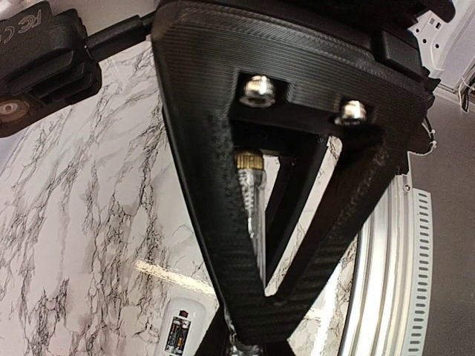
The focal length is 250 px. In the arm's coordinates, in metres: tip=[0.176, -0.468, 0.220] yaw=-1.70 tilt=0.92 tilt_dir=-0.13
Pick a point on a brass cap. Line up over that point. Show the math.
Brass cap: pixel (248, 159)
Going straight down, the gripper lands at: (244, 313)
Gap right in the picture ≈ 0.003 m
Gap up in the picture ≈ 0.049 m
Picture right, in the arm's axes = (cos(yaw), sin(yaw)) = (cos(-1.70), sin(-1.70)) = (-0.129, -0.992)
Picture up, in the arm's axes = (-sin(yaw), cos(yaw)) = (0.992, -0.129)
Move = gap right × picture right + gap up × picture up = 0.003 × (-0.129, -0.992) + 0.049 × (0.992, -0.129) = (0.048, -0.009) m
Target = tip + move = (0.176, -0.468) + (0.048, -0.009) = (0.224, -0.477) m
Length of the move = √(0.048² + (-0.009)²) = 0.049 m
Already lined up (within 0.02 m)? 0.049 ≥ 0.02, so no
